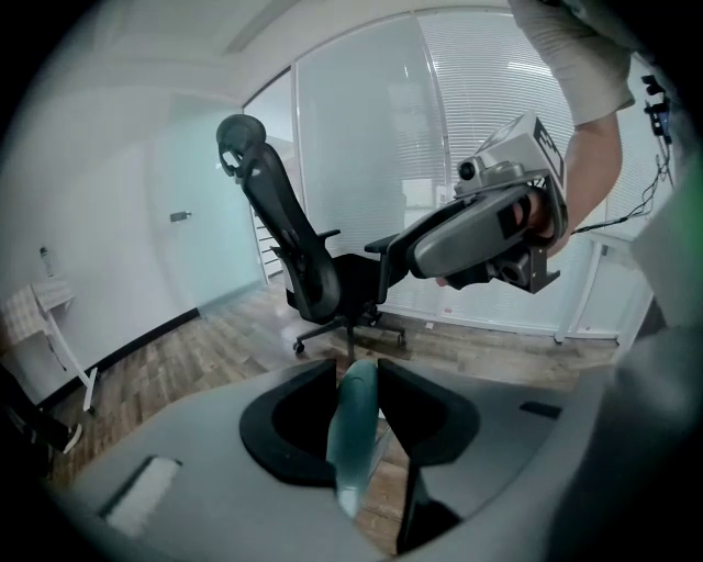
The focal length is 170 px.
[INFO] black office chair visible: Yes.
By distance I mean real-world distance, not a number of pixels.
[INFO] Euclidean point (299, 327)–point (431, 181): 133 cm.
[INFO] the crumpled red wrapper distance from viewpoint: Not found.
